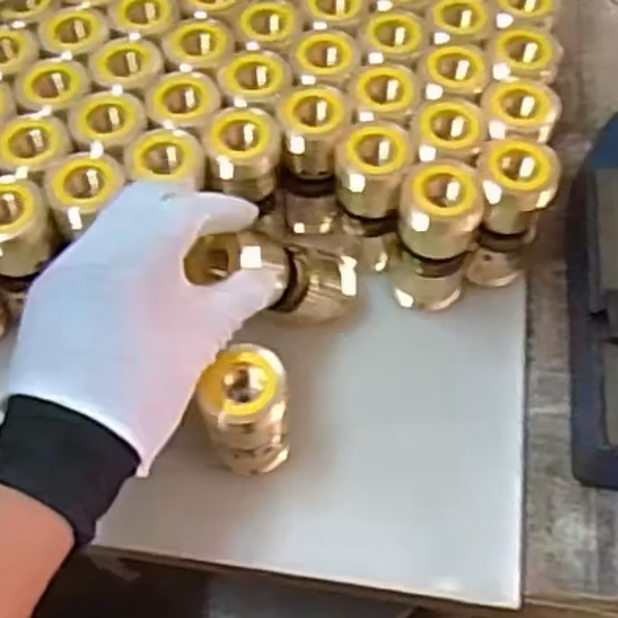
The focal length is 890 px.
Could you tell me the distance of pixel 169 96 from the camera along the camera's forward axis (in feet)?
1.579

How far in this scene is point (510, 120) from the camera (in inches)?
18.89

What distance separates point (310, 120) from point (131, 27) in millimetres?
128

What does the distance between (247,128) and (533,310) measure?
0.645 ft

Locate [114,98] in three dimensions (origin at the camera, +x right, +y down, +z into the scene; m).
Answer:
(-0.104, -0.113, 0.471)

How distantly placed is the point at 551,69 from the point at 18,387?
33.0 cm

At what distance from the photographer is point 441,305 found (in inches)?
20.53

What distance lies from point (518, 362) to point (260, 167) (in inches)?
6.95

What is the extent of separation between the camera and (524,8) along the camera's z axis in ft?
1.705

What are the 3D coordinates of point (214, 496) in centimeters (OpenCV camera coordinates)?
(-4.7, 9.3, 45.2)

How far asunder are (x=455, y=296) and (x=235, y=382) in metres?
0.161

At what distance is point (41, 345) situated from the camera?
0.376 m

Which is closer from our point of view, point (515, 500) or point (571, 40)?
point (515, 500)

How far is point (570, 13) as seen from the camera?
25.42 inches

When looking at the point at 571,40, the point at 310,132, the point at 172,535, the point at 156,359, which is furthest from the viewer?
the point at 571,40

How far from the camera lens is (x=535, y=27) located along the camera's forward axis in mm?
519

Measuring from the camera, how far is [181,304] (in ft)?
1.267

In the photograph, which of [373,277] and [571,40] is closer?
[373,277]

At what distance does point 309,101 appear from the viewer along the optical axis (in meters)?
0.470

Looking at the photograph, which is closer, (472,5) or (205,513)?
(205,513)

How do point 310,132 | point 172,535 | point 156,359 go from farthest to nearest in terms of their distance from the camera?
point 310,132 → point 172,535 → point 156,359

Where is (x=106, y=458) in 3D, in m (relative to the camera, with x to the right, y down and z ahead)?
(-0.081, 0.059, 0.361)

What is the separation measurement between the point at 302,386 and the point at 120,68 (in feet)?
0.672
